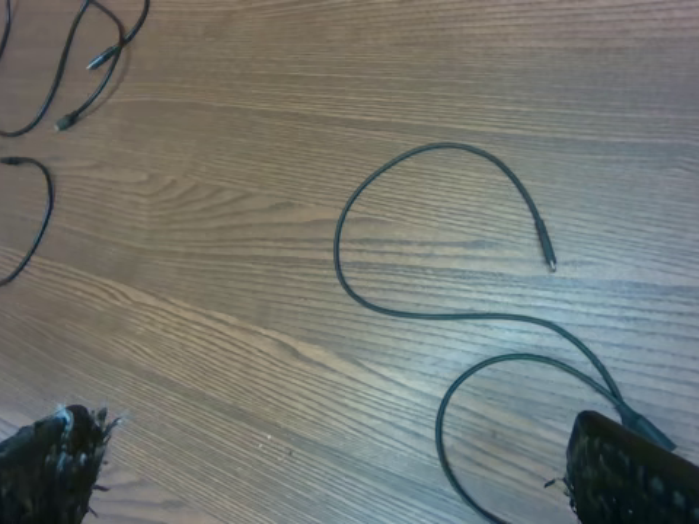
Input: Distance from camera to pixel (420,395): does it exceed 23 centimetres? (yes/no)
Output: Yes.
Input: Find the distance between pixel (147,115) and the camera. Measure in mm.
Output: 536
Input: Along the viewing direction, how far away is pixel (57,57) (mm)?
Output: 621
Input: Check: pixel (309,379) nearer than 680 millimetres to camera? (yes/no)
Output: Yes.
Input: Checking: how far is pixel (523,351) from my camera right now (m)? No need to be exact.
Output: 0.35
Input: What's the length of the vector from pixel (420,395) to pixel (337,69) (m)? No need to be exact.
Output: 0.32
